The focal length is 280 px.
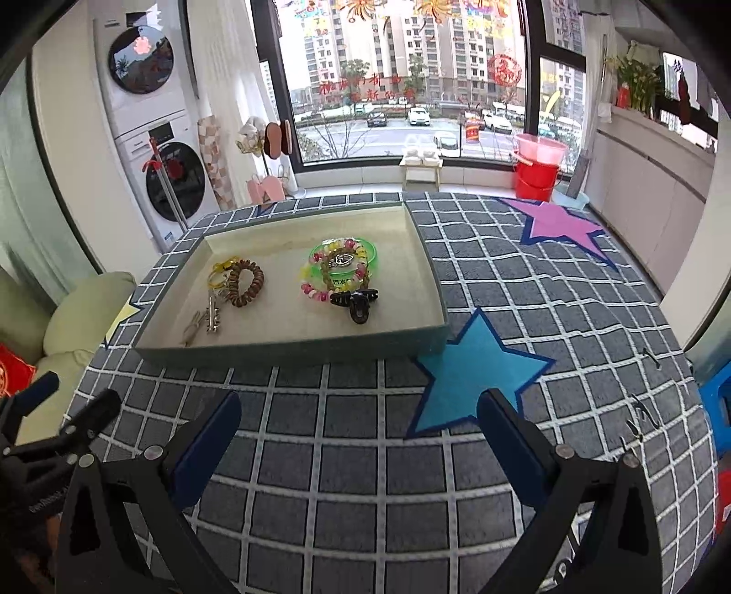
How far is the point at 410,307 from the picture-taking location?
0.827 feet

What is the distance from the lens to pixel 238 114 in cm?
141.3

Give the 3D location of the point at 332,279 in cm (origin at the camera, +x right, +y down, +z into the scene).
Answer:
(-2.4, -3.1, 26.7)

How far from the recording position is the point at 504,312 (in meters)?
0.24

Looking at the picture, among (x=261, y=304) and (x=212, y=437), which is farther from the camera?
(x=261, y=304)

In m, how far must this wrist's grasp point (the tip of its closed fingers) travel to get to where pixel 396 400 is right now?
0.07

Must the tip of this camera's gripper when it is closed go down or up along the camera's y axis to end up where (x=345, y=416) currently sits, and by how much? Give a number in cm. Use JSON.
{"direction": "down", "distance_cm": 3.7}

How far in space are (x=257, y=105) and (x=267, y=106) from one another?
71 mm

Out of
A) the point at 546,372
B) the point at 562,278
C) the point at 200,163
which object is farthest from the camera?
the point at 200,163

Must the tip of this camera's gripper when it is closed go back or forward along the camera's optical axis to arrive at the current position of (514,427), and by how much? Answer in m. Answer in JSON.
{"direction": "back", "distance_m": 0.054}

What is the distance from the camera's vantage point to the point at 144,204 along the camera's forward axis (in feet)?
3.46

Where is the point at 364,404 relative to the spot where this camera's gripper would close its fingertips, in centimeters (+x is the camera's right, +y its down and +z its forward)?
(0.4, 2.9, 6.4)

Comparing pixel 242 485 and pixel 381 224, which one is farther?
pixel 381 224

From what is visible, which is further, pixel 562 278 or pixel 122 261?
pixel 122 261

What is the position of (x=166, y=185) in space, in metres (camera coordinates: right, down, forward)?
(-0.861, -0.567, 0.955)

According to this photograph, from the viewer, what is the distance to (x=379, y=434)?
176mm

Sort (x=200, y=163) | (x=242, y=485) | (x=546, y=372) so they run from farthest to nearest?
(x=200, y=163) > (x=546, y=372) > (x=242, y=485)

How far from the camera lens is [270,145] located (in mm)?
1434

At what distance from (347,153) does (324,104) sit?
0.43 meters

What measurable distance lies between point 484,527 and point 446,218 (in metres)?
0.36

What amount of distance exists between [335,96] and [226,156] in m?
0.87

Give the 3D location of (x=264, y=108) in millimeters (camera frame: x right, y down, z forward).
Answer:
(-638, -1384, 1472)

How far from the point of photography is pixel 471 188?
67.58 inches

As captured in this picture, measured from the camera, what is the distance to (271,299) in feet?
0.91

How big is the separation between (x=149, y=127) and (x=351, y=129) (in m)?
1.36

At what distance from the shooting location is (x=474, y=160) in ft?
5.43

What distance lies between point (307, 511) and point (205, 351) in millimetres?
145
